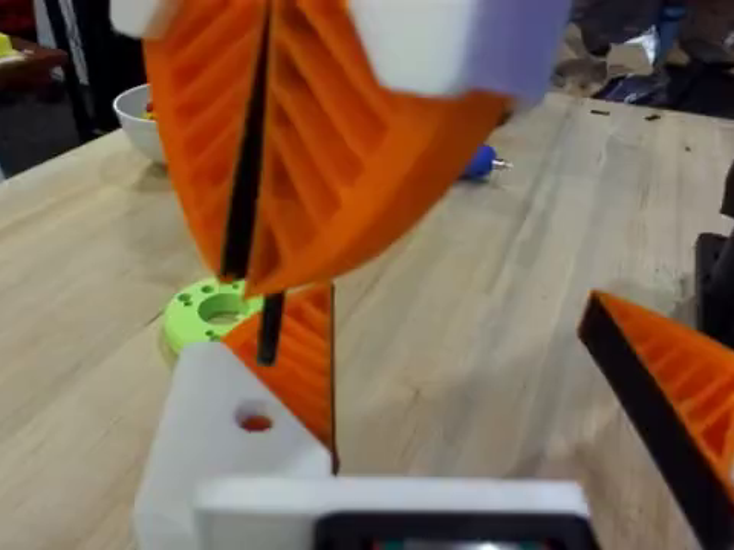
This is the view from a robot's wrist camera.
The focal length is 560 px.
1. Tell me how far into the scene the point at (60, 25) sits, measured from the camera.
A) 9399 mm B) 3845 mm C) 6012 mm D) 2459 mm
D
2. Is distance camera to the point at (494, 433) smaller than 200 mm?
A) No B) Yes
A
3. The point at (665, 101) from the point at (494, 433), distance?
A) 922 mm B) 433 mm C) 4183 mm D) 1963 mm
A
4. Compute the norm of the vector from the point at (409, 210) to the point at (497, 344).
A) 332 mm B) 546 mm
A
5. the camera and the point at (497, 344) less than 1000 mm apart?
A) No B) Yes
B
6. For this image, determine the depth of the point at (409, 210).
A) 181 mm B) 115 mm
B
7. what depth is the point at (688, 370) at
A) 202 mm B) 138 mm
B
